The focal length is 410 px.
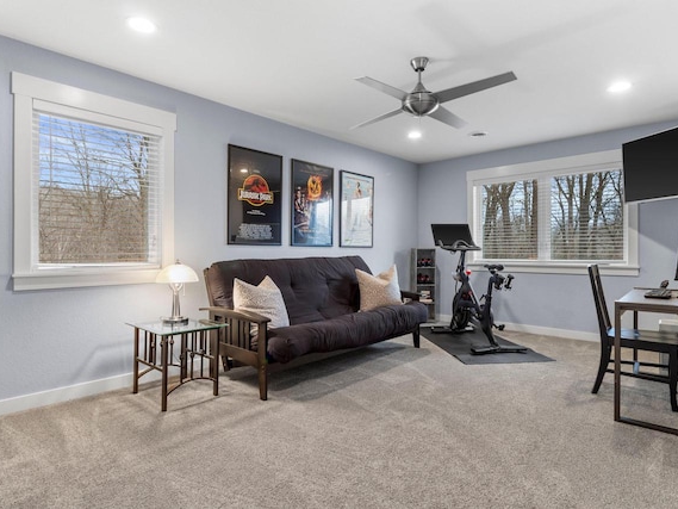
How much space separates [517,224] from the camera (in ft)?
17.9

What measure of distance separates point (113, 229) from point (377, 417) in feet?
8.00

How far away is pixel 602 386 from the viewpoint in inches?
122

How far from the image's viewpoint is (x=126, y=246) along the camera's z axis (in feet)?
10.9

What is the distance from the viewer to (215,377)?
9.86ft

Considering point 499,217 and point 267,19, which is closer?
point 267,19

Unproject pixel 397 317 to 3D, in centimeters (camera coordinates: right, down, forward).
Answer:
(57, 62, 401)

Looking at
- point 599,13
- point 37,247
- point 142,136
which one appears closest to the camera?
point 599,13

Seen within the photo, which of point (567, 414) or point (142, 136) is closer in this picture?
point (567, 414)

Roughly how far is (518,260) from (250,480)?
4.57 m

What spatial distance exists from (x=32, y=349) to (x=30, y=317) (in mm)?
218

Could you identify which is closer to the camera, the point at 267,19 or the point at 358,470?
the point at 358,470

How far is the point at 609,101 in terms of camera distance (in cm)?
371

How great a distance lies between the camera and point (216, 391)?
3.02 meters

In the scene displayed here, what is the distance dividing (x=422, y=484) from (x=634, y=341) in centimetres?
178

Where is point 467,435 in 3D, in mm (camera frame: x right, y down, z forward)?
(729, 1023, 2314)

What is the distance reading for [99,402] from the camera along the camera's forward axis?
2894 mm

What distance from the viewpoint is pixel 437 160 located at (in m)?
6.12

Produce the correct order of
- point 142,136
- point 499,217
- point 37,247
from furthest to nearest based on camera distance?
point 499,217 → point 142,136 → point 37,247

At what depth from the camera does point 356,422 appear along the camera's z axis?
8.24 feet

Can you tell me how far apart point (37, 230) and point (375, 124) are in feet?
10.4

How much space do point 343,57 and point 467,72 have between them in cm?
97

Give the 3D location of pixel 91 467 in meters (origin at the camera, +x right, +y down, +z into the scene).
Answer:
(-1.20, 1.03, 2.01)
